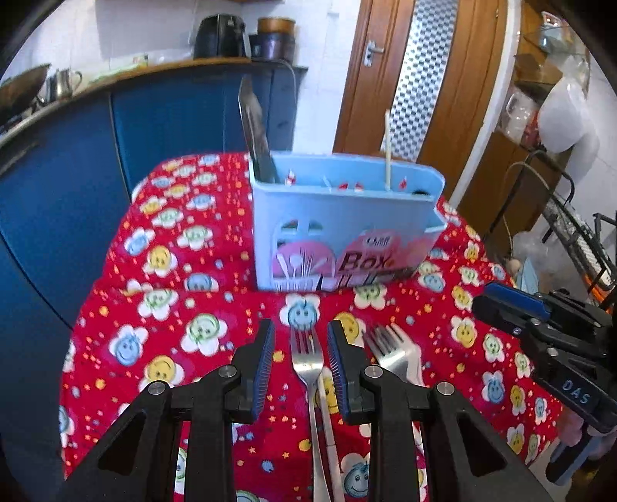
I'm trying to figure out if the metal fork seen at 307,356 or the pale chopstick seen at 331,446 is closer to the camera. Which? The pale chopstick
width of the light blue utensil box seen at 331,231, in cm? Approximately 12.6 cm
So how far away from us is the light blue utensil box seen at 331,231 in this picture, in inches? Approximately 6.9 in
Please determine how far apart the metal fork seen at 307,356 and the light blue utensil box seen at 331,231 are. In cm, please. Approximately 9.6 cm
